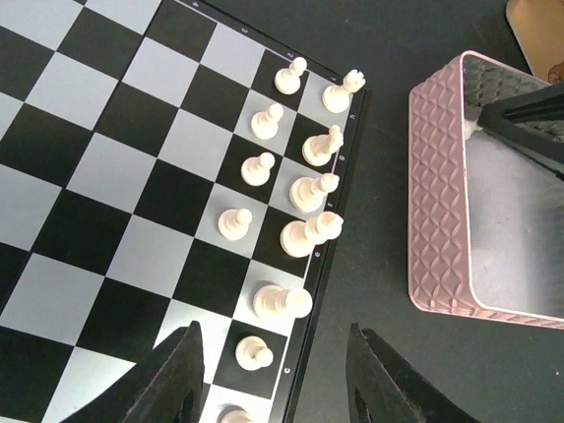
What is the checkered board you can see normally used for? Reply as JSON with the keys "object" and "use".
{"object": "checkered board", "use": "playing board games such as chess"}
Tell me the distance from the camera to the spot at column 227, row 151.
21.0 cm.
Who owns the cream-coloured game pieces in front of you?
I can't tell who owns the pieces from this photo.
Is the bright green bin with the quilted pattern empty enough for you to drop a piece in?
The bin with the quilted pattern is pink, not green, and there is plenty of open space in it.
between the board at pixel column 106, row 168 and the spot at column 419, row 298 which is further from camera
The spot at column 419, row 298.
